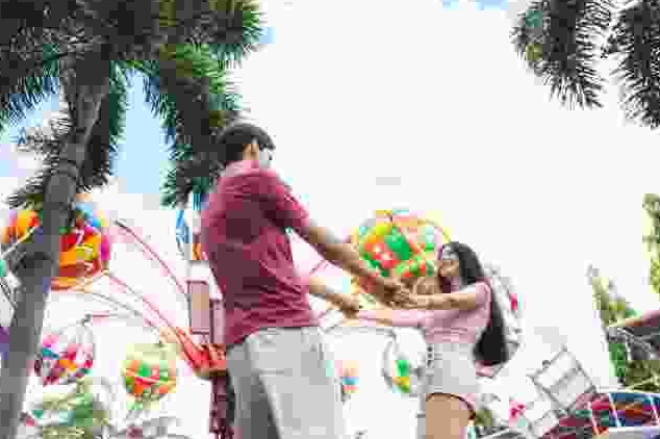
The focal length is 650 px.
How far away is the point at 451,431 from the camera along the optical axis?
2.70 metres

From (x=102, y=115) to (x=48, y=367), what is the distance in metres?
6.74

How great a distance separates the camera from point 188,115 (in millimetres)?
8714

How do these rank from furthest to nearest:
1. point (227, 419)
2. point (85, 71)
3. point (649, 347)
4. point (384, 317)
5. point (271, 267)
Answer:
1. point (649, 347)
2. point (227, 419)
3. point (85, 71)
4. point (384, 317)
5. point (271, 267)

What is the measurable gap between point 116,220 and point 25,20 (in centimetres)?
369

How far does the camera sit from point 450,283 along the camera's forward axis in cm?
346

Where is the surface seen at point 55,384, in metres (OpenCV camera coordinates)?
(-6.18, 3.72, 14.51)

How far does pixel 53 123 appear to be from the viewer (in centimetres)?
937

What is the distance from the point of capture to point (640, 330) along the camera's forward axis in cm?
1206

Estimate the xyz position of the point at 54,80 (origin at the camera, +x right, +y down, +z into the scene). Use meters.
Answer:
(-3.65, -1.84, 8.54)

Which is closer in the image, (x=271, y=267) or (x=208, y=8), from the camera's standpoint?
(x=271, y=267)

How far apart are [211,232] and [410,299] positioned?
0.91 meters

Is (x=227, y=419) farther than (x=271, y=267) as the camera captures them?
Yes

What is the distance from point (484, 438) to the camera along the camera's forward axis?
1409 centimetres

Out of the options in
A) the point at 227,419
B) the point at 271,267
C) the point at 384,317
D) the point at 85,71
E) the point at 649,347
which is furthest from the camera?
the point at 649,347

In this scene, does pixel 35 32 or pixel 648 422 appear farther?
pixel 648 422

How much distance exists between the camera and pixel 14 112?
8271 millimetres

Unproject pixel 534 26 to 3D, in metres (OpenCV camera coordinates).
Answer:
(3.36, -3.17, 10.77)

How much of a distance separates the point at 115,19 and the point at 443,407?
6309 millimetres

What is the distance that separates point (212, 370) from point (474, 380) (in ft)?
25.8

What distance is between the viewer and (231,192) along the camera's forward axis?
7.03 ft

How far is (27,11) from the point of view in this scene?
7738 millimetres

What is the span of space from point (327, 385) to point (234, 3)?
8278mm
